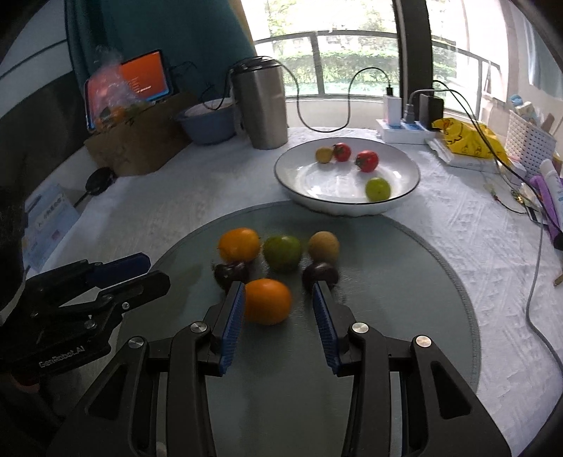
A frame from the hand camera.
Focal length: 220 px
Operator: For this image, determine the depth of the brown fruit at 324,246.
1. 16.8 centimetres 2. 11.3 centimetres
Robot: 1. 16.8 centimetres
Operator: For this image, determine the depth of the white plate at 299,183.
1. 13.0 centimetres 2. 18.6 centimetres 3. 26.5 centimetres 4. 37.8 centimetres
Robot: 3. 26.5 centimetres
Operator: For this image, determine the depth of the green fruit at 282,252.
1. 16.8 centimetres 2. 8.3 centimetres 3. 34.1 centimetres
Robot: 1. 16.8 centimetres
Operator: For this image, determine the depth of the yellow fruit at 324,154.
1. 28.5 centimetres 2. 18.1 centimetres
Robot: 1. 28.5 centimetres
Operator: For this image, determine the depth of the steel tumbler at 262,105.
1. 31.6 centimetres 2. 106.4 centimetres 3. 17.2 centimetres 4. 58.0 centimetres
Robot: 1. 31.6 centimetres
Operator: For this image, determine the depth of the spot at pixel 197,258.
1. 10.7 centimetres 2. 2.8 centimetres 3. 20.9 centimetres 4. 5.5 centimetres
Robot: 3. 20.9 centimetres
